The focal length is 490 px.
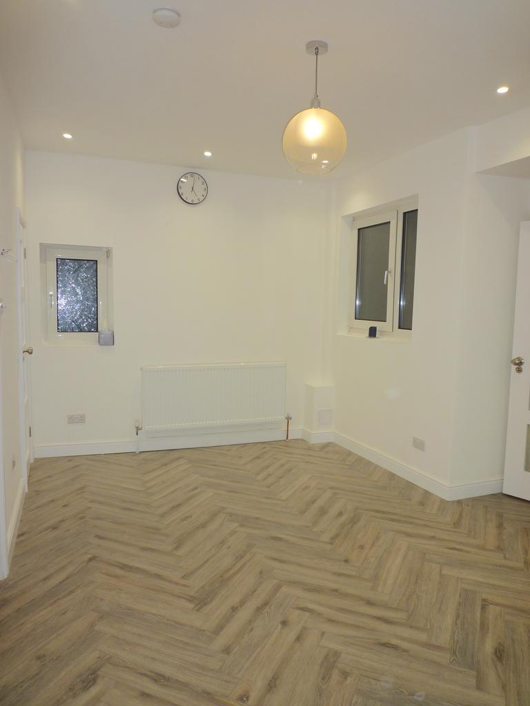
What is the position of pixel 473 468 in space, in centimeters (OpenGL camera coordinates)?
(171, -95, -401)

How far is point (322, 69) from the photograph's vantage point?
2826 mm

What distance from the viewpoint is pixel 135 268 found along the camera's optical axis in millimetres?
4875

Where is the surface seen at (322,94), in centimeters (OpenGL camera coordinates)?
(37, 167, -315)

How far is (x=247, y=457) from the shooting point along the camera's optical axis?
16.0 ft

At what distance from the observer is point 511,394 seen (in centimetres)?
401

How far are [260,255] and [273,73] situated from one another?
2.51 meters

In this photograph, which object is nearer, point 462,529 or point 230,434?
point 462,529

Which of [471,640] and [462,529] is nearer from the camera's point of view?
[471,640]

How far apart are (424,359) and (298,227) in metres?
2.15

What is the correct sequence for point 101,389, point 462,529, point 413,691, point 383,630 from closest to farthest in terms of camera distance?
point 413,691 < point 383,630 < point 462,529 < point 101,389

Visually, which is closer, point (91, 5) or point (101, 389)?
point (91, 5)

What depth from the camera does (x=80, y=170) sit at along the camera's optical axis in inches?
182

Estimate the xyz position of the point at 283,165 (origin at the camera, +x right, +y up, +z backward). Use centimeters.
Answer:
(18, 182, -472)

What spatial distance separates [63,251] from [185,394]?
1.86 meters

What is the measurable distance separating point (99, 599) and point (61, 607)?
7.0 inches

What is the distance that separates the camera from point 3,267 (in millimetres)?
2980

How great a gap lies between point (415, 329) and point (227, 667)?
3034 millimetres

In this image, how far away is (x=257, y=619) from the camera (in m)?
2.41

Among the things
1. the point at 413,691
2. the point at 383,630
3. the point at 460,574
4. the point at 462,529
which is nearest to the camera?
the point at 413,691

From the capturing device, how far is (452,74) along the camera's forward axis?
2840mm

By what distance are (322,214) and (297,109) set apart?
2.13 m

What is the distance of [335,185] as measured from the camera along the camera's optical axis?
541cm
